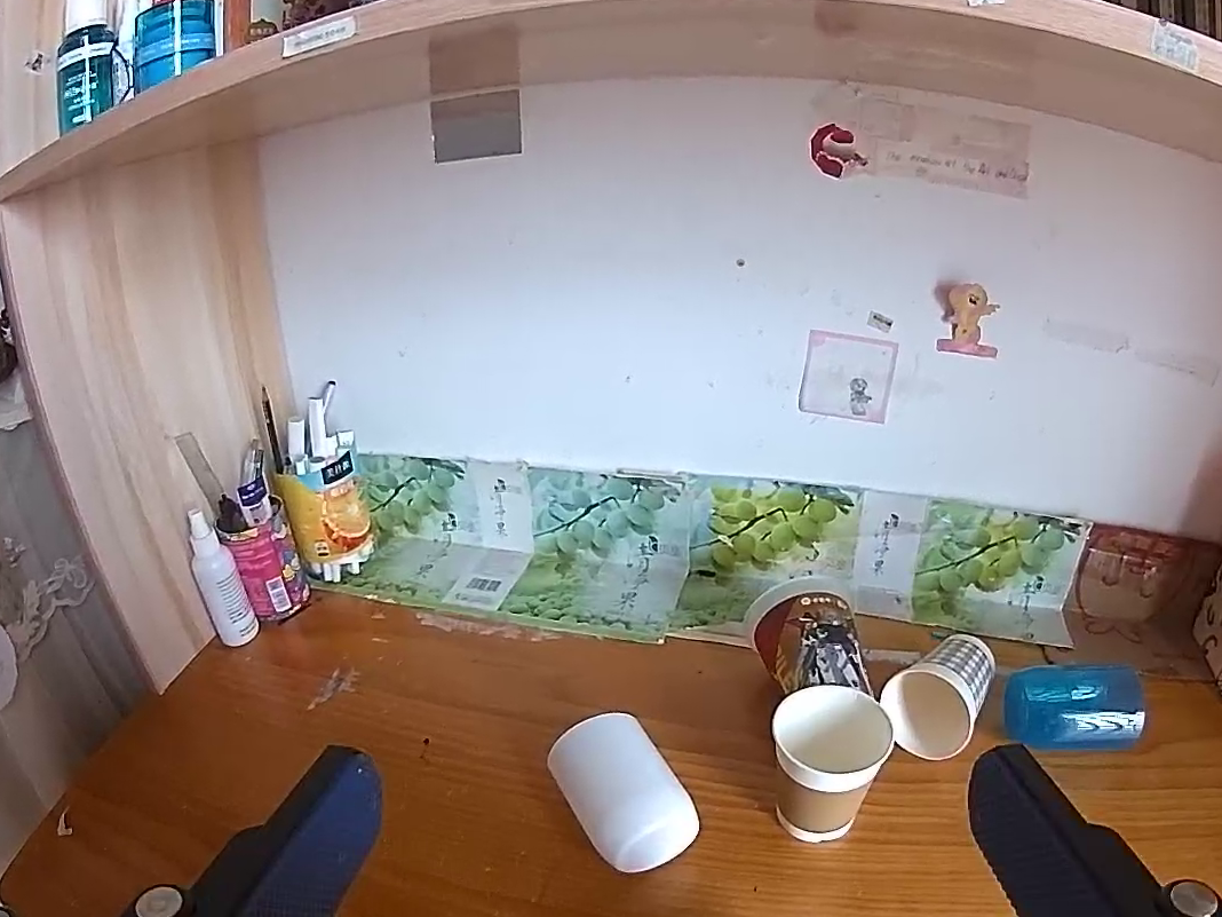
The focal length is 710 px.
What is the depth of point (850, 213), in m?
0.473
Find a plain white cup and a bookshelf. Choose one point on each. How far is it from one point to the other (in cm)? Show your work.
Plain white cup: pixel (611, 773), depth ~ 40.0 cm
Bookshelf: pixel (135, 251), depth ~ 41.2 cm
Offset in the image plane ~ 54.8 cm
Depth offset = 41.2 - 40.0 = 1.2 cm
Total distance = sqrt(offset in the image plane**2 + depth offset**2) = sqrt(54.8**2 + 1.2**2) = 54.8 cm
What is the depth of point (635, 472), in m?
0.627
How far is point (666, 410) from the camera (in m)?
0.591
